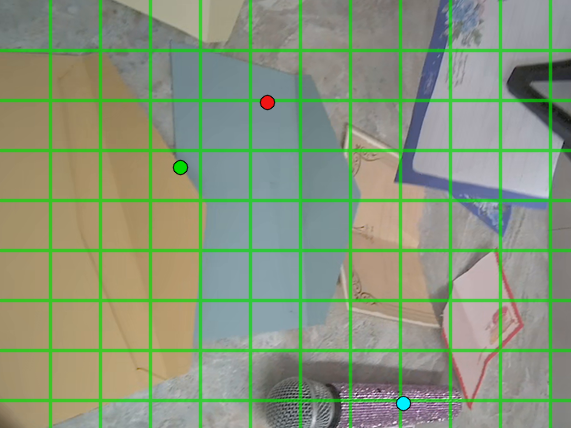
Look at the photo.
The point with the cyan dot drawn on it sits 38.6 centimeters from the camera.
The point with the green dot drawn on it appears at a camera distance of 35.3 centimeters.
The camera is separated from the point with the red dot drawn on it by 39.6 centimeters.
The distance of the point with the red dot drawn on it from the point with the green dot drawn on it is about 9.6 centimeters.
